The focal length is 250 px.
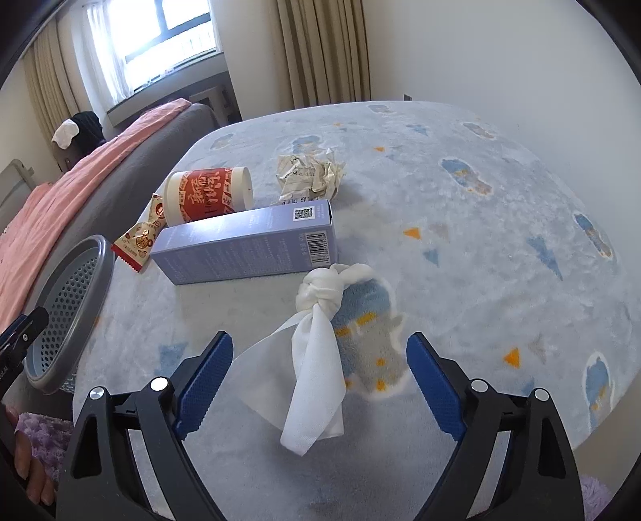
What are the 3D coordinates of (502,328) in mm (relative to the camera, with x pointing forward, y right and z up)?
(136, 129, -43)

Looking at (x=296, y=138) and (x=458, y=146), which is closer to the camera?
(x=458, y=146)

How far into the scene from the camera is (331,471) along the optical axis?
0.101 metres

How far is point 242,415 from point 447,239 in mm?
207

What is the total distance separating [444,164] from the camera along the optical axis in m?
0.271

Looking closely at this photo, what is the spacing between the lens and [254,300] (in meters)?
0.180

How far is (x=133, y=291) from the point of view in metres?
0.202

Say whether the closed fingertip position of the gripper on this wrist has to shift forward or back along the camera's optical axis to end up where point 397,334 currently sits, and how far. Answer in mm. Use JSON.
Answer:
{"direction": "forward", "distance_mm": 21}

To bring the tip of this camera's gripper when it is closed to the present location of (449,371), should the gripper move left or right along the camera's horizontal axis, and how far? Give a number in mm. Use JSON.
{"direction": "right", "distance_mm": 47}

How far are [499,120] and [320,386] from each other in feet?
2.583

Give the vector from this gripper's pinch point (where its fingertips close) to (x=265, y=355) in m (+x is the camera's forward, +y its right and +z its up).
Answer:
(0.022, -0.037, -0.021)

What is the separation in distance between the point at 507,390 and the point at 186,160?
22.22 inches

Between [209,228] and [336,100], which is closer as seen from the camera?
[209,228]

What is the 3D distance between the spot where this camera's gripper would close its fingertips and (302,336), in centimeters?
1.1

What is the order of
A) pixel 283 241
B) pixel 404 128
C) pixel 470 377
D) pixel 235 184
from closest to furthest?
pixel 470 377, pixel 283 241, pixel 235 184, pixel 404 128

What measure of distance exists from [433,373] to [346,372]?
0.067 meters

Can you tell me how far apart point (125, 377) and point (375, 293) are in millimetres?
219

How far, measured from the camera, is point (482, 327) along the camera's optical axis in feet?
0.461

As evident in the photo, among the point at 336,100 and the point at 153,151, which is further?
the point at 336,100

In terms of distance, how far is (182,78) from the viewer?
4.629 ft

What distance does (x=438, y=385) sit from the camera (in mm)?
77

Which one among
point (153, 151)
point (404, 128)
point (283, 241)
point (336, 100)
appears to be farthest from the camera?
point (336, 100)

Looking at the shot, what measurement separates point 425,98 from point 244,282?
1.141 metres

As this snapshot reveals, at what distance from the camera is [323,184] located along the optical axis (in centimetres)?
21.9

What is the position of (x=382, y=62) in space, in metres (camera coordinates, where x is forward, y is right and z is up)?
(1.109, 0.386, 1.299)

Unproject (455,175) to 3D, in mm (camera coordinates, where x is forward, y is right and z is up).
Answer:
(255, 165, 114)

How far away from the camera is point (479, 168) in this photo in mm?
263
